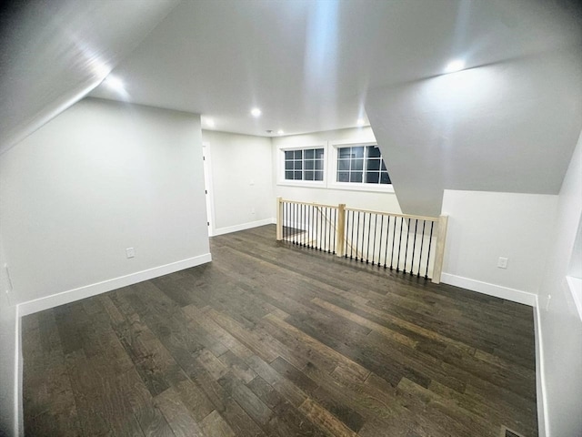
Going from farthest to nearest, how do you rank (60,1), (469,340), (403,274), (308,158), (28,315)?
(308,158) → (403,274) → (28,315) → (469,340) → (60,1)

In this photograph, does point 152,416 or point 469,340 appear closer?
point 152,416

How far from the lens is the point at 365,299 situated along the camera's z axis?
288 cm

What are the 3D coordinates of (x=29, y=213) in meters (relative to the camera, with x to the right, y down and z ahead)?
(-2.76, -0.05, 2.57)

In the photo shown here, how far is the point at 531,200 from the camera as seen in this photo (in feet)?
8.92

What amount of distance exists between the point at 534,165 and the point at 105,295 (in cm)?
502

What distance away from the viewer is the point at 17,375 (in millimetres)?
1763

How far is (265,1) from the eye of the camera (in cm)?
125

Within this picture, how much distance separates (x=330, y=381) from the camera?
1.79m

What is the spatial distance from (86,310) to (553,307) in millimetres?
4265

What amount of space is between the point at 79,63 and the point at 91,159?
2325 millimetres

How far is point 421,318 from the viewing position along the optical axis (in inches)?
99.7

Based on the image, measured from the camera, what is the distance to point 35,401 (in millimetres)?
1647

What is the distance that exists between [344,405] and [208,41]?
2577mm

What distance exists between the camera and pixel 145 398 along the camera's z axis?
66.0 inches

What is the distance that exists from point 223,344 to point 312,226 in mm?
3766

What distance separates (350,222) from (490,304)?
10.1ft

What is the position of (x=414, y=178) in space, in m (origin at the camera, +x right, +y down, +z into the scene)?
(1.73, -0.56, 3.42)

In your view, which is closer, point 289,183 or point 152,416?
point 152,416

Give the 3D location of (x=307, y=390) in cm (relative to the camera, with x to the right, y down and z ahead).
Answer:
(12, 121, 172)

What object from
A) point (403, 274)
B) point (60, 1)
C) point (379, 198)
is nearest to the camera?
point (60, 1)

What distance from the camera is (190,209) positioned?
3.82 m

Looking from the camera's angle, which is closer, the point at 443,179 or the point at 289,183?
the point at 443,179
